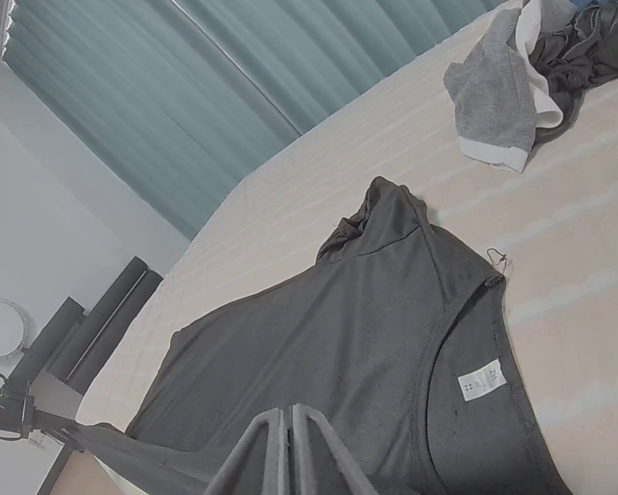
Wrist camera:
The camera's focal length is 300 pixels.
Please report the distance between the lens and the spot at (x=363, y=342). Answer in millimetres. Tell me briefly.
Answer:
Seen from the camera, the spot at (x=363, y=342) lies at a depth of 285 millimetres.
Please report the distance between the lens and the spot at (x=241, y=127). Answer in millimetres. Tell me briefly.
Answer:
Seen from the camera, the spot at (x=241, y=127) lies at a depth of 1856 millimetres.
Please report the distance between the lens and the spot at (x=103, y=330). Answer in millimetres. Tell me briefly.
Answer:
Seen from the camera, the spot at (x=103, y=330) lies at a depth of 2025 millimetres.
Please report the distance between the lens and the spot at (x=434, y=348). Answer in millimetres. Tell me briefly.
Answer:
Seen from the camera, the spot at (x=434, y=348) lies at a depth of 229 millimetres.
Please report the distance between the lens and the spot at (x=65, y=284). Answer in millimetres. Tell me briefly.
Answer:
Seen from the camera, the spot at (x=65, y=284) lies at a depth of 2030 millimetres.
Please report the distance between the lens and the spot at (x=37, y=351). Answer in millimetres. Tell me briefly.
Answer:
Seen from the camera, the spot at (x=37, y=351) lies at a depth of 1677 millimetres.
